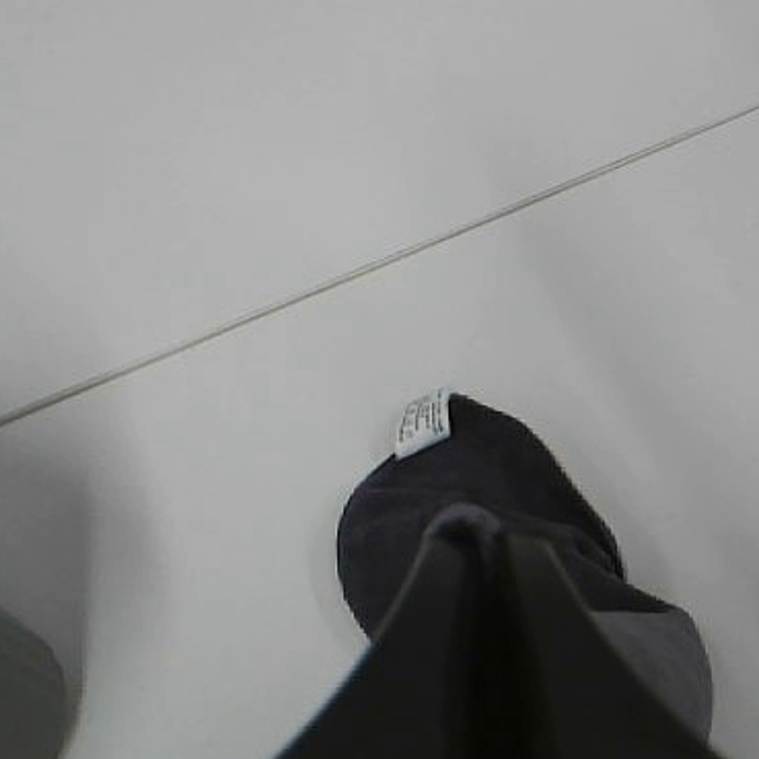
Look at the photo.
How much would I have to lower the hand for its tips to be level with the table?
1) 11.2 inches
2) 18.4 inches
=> 1)
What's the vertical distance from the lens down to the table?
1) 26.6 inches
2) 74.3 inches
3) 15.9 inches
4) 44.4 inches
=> 3)
